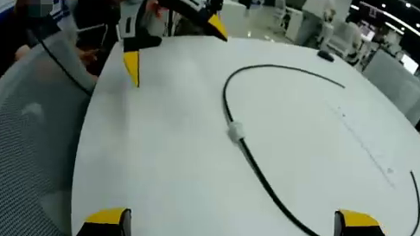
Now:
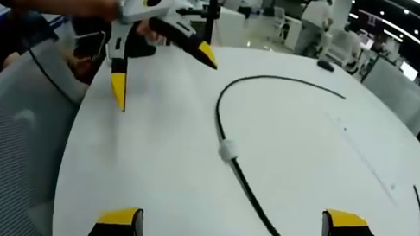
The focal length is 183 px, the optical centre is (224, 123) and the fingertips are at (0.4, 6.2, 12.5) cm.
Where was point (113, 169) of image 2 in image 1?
[124, 155]
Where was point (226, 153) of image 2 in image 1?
[234, 134]
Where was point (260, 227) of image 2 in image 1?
[268, 205]
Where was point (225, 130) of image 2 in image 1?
[233, 114]
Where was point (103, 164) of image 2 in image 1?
[115, 150]
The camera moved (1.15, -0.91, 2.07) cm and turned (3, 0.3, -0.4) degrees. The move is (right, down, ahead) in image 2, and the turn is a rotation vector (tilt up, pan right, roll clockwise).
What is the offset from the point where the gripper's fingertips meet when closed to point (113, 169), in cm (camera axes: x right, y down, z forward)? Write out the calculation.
Same point in image 1: (124, 155)
Lens distortion: too large to triangulate
Estimated depth ≈ 21.7 cm
Right of the camera ≈ -15.6 cm
Down from the camera ≈ 6.5 cm
Offset = (right, down, depth) − fingertips = (-15.6, 6.5, 21.7) − (0.4, 6.2, 12.5) = (-16.0, 0.3, 9.2) cm
If I closed now, would that point be between the fingertips? no
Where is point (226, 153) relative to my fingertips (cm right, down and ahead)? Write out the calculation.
Same point in image 1: (234, 134)
Lens distortion: small
Corrected for the turn = (234, 134) rotated by (-3, -0.3, 0.4) degrees = (233, 144)
Disparity in y = 144 − 153 = -9 px, too small to triangulate
Estimated depth ≈ 27.9 cm
Right of the camera ≈ 0.2 cm
Down from the camera ≈ 4.7 cm
Offset = (right, down, depth) − fingertips = (0.2, 4.7, 27.9) − (0.4, 6.2, 12.5) = (-0.2, -1.5, 15.4) cm
If I closed now, would that point be between the fingertips? no
